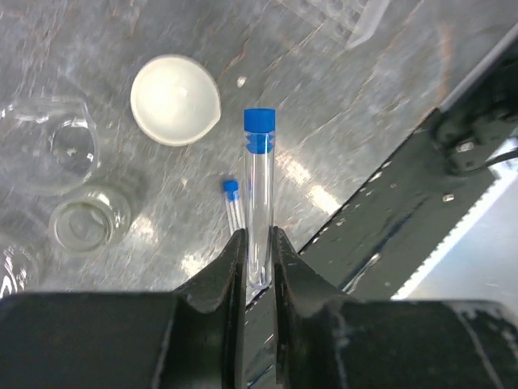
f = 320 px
Q1. Does the white dish seen at (175,95) have a width above 4cm? Answer in JSON.
A1. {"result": true}

Q2. If the robot picked up the white dish seen at (175,95), would it need to carry it left or right to reach the blue-capped tube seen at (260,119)? Answer in JSON.
A2. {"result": "right"}

Q3. If the gripper picked up the blue-capped tube, would it bring it closer to the camera or farther from the camera to place it at the white dish seen at (175,95)? Answer in JSON.
A3. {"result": "farther"}

